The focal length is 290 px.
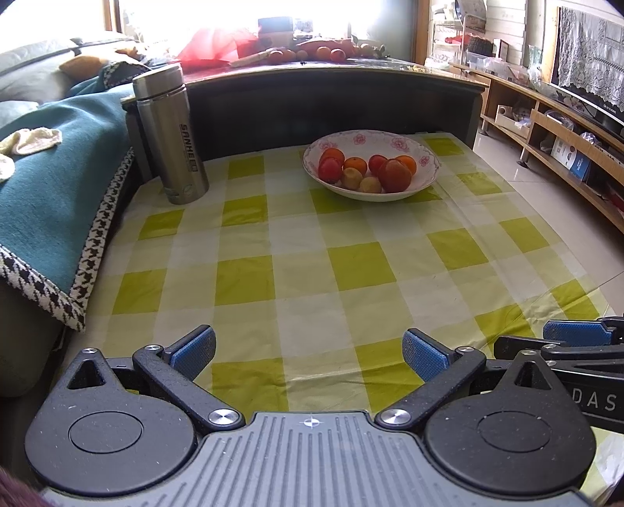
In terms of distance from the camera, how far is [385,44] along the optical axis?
2186 millimetres

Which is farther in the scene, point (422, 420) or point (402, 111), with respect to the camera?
point (402, 111)

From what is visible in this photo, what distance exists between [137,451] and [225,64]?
759mm

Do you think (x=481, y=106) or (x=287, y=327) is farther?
(x=481, y=106)

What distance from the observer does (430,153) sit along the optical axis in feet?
1.185

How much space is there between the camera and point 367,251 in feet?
0.955

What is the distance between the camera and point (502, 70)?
105.2cm

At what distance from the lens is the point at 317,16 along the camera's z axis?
195.1 cm

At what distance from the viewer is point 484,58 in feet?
3.709

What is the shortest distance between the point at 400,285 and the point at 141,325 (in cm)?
24.2

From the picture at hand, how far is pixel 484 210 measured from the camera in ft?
1.068

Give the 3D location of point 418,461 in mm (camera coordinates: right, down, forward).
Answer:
(22, 40, 46)

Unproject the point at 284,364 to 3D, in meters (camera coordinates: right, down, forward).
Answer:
(-0.019, 0.076, 0.210)

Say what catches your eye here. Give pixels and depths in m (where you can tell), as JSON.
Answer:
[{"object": "white flowered bowl", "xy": [423, 178]}, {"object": "teal blanket", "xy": [51, 164]}, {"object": "dark counter", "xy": [332, 98], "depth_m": 0.405}, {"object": "steel flask", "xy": [172, 135], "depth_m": 0.299}]

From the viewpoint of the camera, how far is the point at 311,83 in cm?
38.0

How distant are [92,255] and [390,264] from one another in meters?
0.315

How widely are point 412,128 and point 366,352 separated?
0.428 metres

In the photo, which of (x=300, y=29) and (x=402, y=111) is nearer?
(x=402, y=111)
